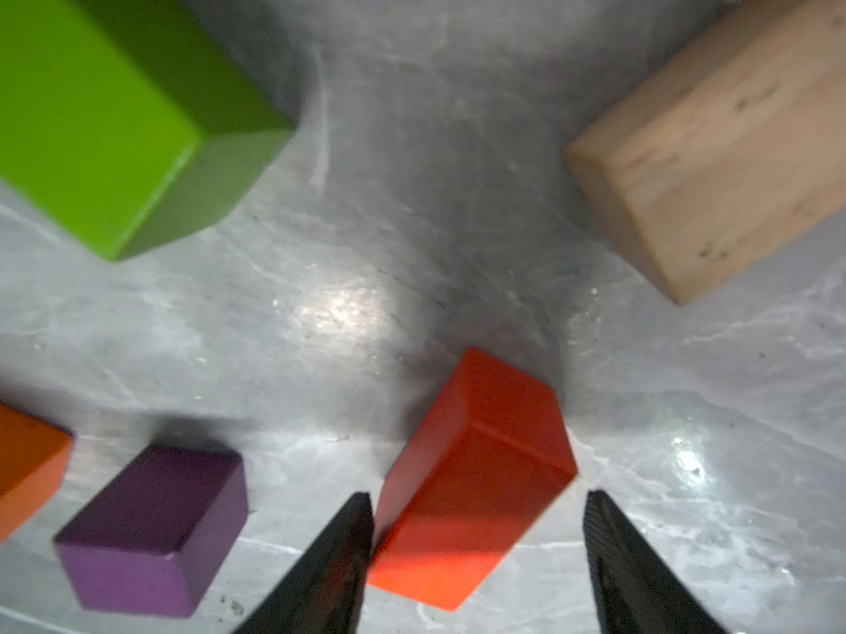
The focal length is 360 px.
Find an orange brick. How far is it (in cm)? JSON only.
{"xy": [487, 465], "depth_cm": 7.8}
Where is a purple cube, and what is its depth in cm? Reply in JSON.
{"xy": [145, 544], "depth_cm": 9.1}
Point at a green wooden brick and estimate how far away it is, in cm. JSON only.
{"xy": [102, 104], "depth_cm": 5.0}
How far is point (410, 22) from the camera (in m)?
0.070
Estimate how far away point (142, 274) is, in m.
0.091
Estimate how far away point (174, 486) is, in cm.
10.3
